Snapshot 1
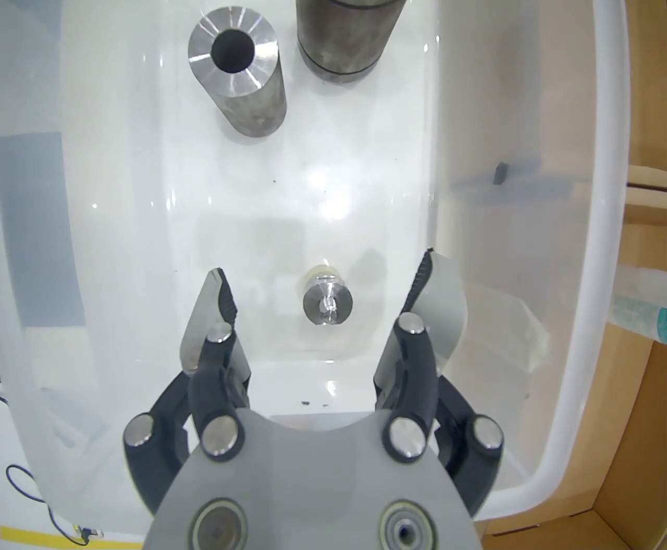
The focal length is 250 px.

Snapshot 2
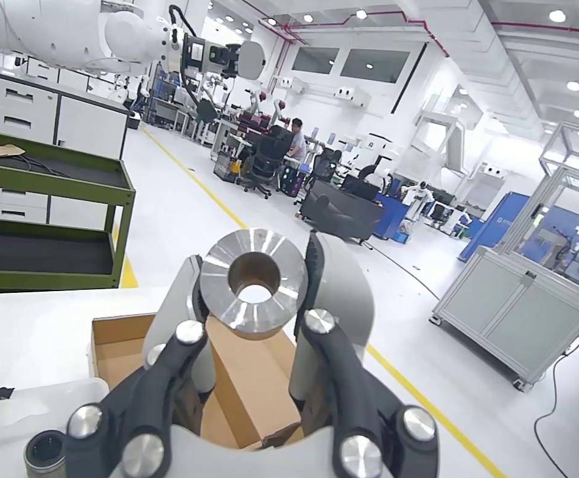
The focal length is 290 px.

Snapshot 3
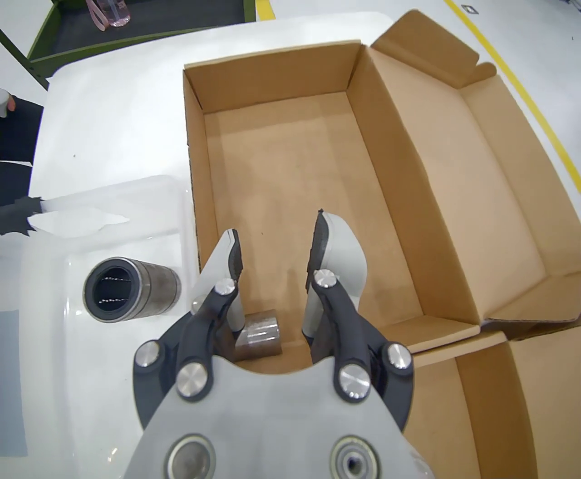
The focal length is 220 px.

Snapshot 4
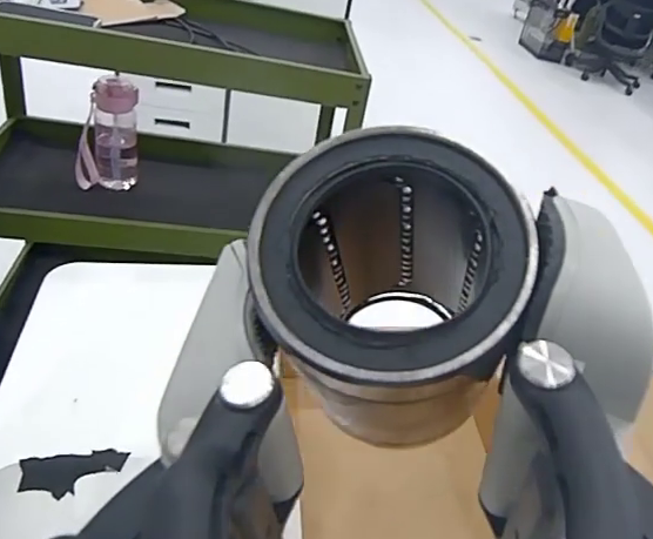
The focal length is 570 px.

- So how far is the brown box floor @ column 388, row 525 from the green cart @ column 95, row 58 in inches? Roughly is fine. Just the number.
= 27
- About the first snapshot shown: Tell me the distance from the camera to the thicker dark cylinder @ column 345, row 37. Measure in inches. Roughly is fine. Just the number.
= 4
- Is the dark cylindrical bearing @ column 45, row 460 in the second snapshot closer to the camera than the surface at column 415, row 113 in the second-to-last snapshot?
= no
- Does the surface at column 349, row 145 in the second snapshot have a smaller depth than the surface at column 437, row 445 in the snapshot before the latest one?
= no
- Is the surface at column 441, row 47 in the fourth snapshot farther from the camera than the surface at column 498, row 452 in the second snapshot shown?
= yes
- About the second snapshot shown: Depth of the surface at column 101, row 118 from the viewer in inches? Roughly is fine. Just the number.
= 58
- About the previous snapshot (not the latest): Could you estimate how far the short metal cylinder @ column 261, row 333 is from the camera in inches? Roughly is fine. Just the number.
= 7
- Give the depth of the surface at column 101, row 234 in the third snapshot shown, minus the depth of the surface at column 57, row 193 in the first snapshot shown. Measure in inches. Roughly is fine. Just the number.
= 3
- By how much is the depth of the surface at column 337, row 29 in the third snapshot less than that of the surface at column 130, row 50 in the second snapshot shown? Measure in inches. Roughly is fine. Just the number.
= 6
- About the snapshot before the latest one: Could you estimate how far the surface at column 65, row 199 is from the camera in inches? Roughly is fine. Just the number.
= 6
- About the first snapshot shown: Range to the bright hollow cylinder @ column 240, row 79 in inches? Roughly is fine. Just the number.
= 4
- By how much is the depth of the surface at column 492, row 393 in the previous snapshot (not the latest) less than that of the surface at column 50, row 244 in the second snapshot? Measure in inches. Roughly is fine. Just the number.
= 32
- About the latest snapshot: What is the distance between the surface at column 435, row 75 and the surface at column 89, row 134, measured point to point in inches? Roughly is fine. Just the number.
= 89
